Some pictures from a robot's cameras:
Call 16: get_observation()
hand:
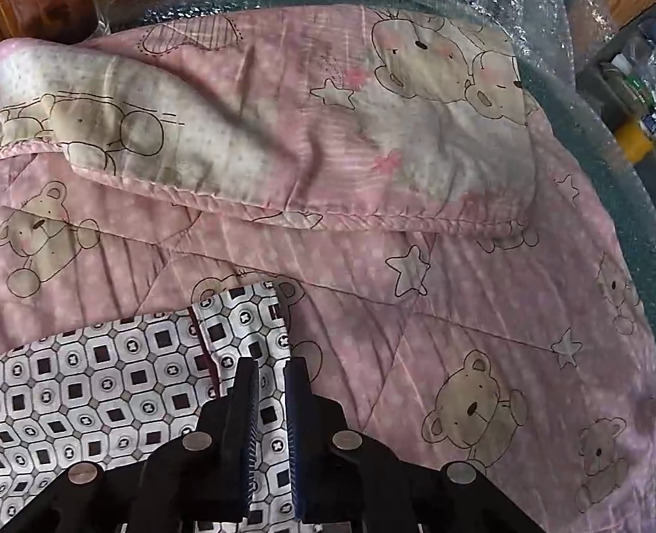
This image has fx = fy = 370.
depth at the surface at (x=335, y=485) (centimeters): 7.3
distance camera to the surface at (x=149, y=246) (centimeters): 16.3
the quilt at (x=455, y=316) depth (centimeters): 17.9
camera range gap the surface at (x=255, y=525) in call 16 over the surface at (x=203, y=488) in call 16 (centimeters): 5.2
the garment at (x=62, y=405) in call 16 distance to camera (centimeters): 12.1
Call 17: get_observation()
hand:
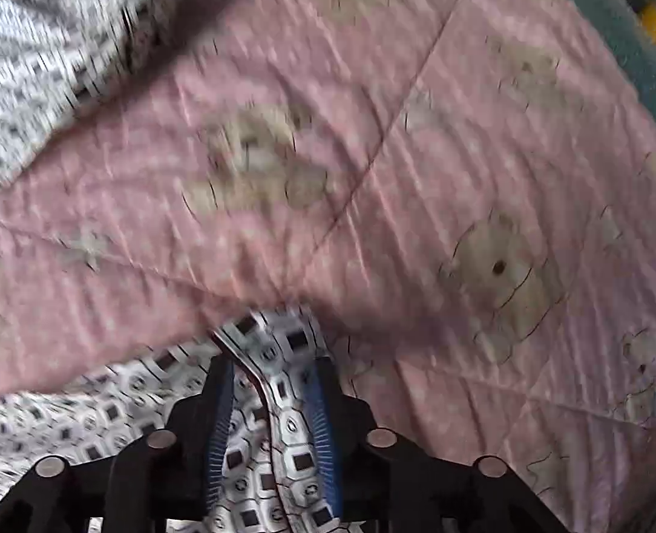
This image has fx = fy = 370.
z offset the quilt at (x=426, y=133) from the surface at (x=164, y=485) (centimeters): 10.5
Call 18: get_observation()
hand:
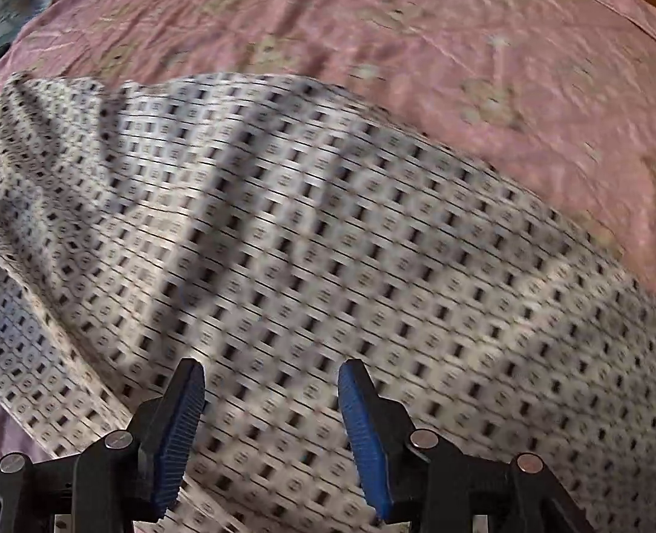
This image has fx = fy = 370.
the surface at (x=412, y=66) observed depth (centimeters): 21.9
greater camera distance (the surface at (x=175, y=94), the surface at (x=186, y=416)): surface at (x=175, y=94)
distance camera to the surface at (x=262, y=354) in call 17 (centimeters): 12.2
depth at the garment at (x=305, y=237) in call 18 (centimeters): 17.1
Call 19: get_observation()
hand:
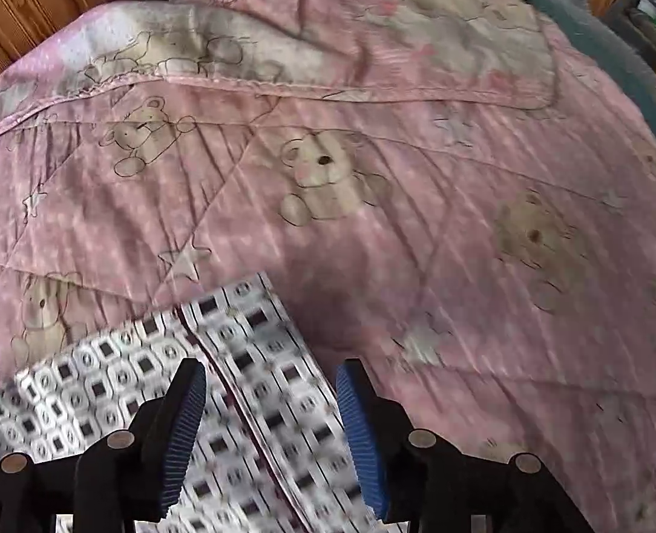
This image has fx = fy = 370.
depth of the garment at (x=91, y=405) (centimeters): 13.5
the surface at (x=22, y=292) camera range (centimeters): 15.3
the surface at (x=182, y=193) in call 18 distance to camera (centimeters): 18.2
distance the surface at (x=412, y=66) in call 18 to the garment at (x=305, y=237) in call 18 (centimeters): 14.7
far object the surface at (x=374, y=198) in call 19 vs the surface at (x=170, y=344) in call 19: surface at (x=374, y=198) in call 19
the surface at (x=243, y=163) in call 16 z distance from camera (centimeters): 18.3
